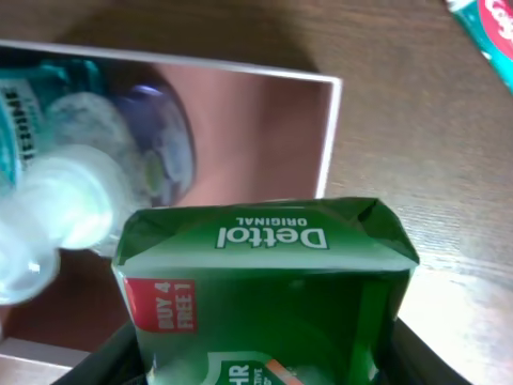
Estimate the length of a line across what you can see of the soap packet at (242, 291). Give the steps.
True size ≈ 5.2 cm
Edge pixels: (121, 291), (404, 291)
Size in pixels = 404 − 121 = 283 px
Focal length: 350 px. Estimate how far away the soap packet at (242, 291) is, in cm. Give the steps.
Depth = focal length × true size ÷ size in pixels = 350 × 5.2 ÷ 283 = 6.4 cm
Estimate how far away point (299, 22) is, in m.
0.221
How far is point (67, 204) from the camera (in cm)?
12.9
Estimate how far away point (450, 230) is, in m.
0.259
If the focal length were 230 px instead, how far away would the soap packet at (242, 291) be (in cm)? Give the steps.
Depth = focal length × true size ÷ size in pixels = 230 × 5.2 ÷ 283 = 4.2 cm
